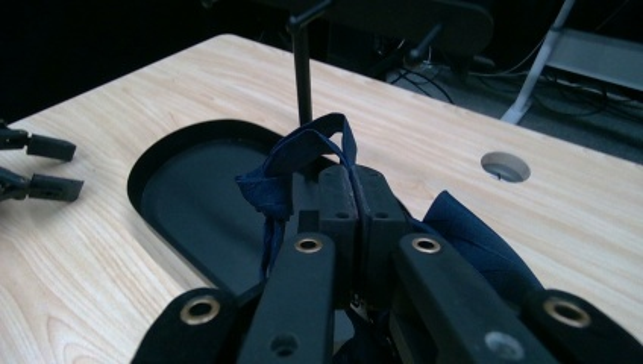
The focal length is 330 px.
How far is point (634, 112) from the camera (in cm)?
152.0
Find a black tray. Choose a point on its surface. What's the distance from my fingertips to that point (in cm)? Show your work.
Where the fingertips would meet: pixel (347, 201), depth ≈ 11.2 cm
Black tray: pixel (184, 193), depth ≈ 33.6 cm
Ahead = object depth - fingertip depth = 33.6 - 11.2 = 22.4 cm
Right of the fingertips ≈ -14.8 cm
Down from the fingertips ≈ 0.5 cm
Distance = √(ahead² + right² + down²) = √(22.4² + (-14.8)² + 0.5²) = 26.9 cm
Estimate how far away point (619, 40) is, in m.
1.20
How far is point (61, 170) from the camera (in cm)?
37.0
